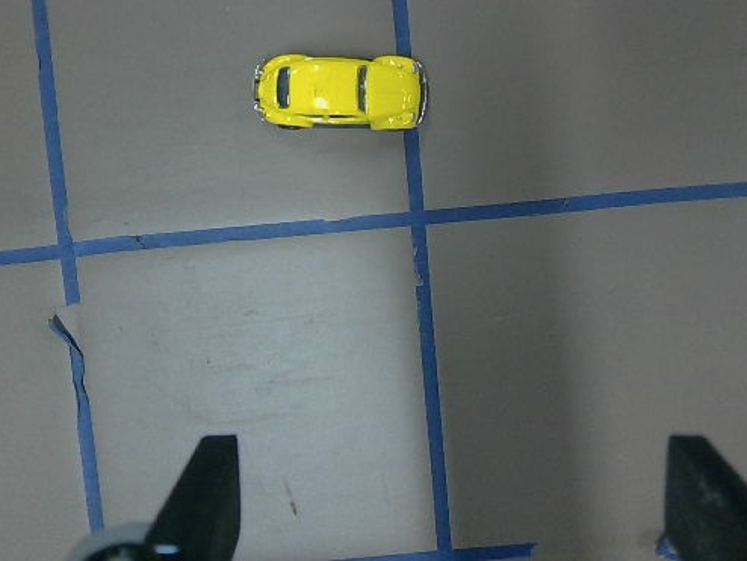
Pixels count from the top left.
What's the camera's distance to the yellow beetle car?
45.0 cm
Identify whether the end effector should move up or down in the wrist image to point at the yellow beetle car.
Up
how much do we shift the wrist sideways to center the fingers on the yellow beetle car
Left: 7.0 cm
